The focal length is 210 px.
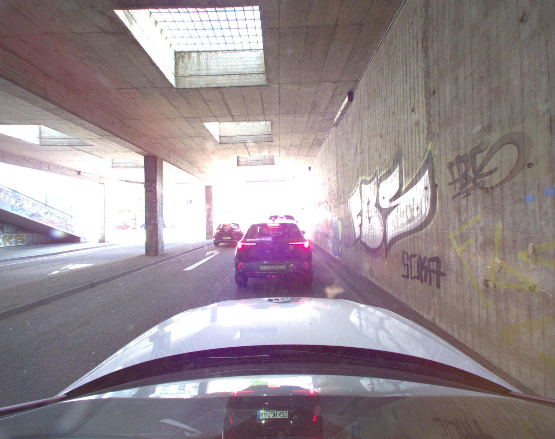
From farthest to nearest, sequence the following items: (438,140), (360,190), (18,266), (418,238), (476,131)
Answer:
(18,266), (360,190), (418,238), (438,140), (476,131)

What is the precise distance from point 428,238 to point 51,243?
2212 centimetres

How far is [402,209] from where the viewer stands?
3484 mm

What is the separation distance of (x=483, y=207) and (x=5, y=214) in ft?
66.4

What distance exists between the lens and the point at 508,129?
6.10 feet

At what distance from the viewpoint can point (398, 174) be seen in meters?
3.57

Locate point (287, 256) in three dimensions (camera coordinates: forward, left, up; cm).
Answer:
(444, -14, -79)

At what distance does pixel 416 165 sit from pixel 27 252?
694 inches

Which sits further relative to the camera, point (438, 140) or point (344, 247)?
point (344, 247)

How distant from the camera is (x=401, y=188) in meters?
3.50

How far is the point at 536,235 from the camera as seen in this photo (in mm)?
1675

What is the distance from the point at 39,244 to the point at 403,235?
21.3 meters

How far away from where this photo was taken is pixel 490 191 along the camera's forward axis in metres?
2.02

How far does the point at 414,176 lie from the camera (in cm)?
312

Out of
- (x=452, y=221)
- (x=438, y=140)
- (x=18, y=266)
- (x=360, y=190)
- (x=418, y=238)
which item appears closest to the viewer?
(x=452, y=221)

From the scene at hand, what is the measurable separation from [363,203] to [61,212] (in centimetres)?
1958

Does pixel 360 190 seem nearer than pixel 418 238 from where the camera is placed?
No

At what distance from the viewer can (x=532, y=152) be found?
5.54 feet

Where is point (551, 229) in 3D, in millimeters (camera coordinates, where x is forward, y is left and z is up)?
(1582, -2060, -86)

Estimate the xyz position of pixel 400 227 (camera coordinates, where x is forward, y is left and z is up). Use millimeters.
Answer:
(3547, -2029, -153)

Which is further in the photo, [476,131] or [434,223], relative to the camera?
[434,223]

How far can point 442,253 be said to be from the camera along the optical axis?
8.66ft

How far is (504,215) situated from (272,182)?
1648 cm
